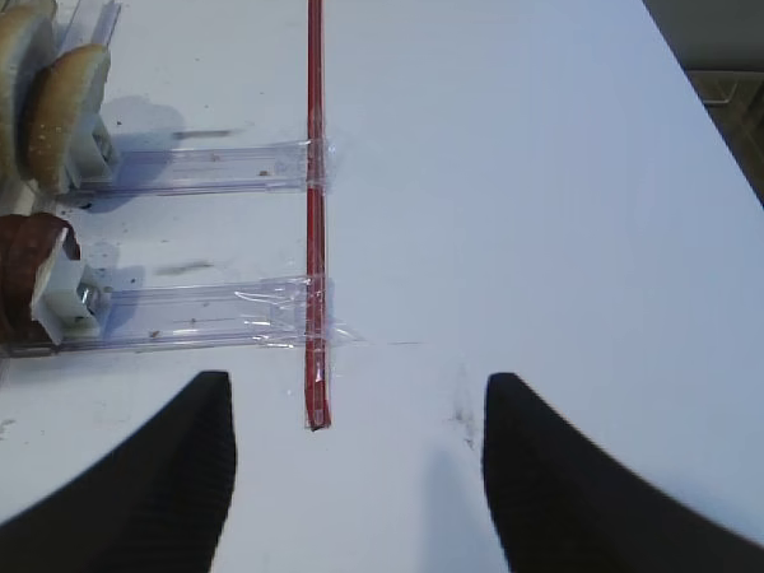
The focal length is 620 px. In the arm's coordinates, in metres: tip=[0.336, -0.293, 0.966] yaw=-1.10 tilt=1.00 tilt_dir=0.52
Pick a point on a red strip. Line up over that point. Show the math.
Red strip: at (318, 413)
Where the gripper would land: (384, 571)
Offset right in the image ~ -0.030 m
Offset up in the image ~ 0.068 m
Image right, in the arm's axes = (cos(yaw), sin(yaw)) = (cos(-1.10), sin(-1.10)) = (0.454, -0.891)
Image up, in the arm's axes = (-sin(yaw), cos(yaw)) = (0.891, 0.454)
Move = offset right * image right + offset up * image up = -0.030 * (0.454, -0.891) + 0.068 * (0.891, 0.454) = (0.047, 0.058) m
Target = tip + move = (0.336, -0.293) + (0.047, 0.058) = (0.383, -0.235) m
Length of the move = sqrt(0.047**2 + 0.058**2) = 0.075 m
Lined up before moving (within 0.02 m)? 0.075 >= 0.02, so no
